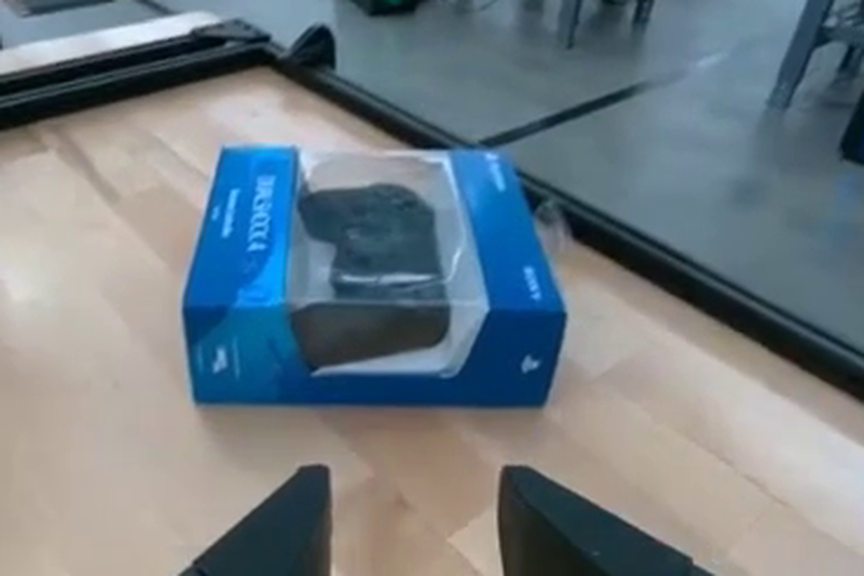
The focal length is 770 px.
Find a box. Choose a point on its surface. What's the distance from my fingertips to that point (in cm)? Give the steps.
Where the fingertips would meet: pixel (428, 497), depth ≈ 10.9 cm
Box: pixel (373, 298), depth ≈ 39.1 cm
Ahead = object depth - fingertip depth = 39.1 - 10.9 = 28.2 cm
Right of the fingertips ≈ -0.1 cm
Down from the fingertips ≈ -5.3 cm
Total distance = √(ahead² + right² + down²) = √(28.2² + (-0.1)² + (-5.3)²) = 28.7 cm
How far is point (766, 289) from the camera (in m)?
1.88
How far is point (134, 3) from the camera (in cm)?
367.1
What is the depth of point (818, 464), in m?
0.38
